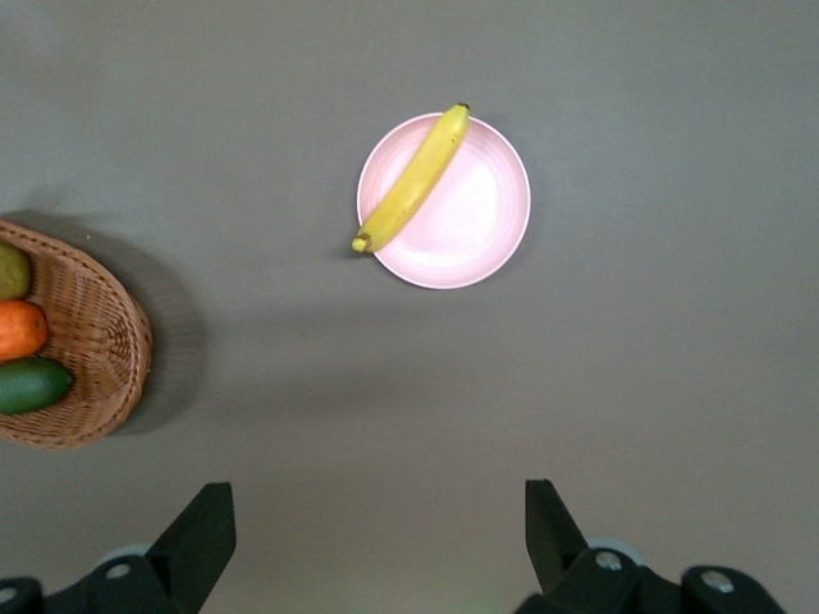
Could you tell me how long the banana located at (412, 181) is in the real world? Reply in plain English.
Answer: About 19.1 cm, I think.
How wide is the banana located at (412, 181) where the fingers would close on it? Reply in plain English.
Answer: Probably around 3.7 cm.
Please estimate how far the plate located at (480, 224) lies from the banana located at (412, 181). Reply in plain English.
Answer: Estimated: 10.1 cm.
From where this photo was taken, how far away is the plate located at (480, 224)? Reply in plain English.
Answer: It's roughly 57.8 cm from the lens.
